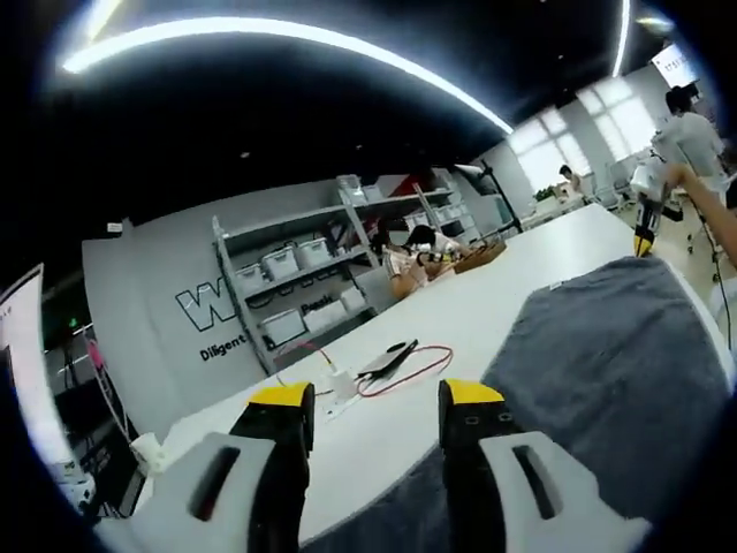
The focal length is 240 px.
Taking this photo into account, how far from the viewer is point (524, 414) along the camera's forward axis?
0.181m

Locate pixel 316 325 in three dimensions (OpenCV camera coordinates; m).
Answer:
(-0.565, 0.469, 2.301)

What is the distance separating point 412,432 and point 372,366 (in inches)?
9.84

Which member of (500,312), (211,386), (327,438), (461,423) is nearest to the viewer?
(461,423)

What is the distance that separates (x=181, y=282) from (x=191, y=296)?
0.576 ft

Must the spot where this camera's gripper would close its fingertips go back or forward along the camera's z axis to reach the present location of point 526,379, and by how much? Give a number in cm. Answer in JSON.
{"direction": "forward", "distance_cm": 10.7}

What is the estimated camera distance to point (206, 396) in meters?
1.669

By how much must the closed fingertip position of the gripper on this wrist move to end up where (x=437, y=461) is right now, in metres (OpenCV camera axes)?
(0.064, 0.129, 0.058)

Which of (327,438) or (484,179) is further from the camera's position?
(484,179)

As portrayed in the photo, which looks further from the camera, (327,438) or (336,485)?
(327,438)

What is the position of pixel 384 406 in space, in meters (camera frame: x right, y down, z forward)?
(0.016, 0.203, 0.347)

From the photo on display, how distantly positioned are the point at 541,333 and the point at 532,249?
2.644ft

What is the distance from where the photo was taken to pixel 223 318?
2.064 meters

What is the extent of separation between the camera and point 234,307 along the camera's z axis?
7.105 feet

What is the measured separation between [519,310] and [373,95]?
270.1cm

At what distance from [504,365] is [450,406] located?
262 mm

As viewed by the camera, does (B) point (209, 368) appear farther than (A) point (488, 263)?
Yes

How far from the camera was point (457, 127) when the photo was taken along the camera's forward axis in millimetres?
3387

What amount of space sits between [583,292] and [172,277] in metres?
2.744

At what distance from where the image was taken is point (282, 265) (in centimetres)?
210.0

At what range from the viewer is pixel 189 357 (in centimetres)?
169.9

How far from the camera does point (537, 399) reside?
18.9cm

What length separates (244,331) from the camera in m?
2.168

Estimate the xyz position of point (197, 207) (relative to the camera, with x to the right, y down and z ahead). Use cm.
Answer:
(-194.9, -76.4, 209.7)

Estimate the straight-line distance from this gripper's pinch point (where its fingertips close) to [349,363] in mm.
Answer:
561

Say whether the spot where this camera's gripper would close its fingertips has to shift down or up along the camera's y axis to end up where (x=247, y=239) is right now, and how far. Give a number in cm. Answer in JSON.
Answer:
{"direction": "up", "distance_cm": 41.3}

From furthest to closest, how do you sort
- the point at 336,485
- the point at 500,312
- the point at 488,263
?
the point at 488,263, the point at 500,312, the point at 336,485
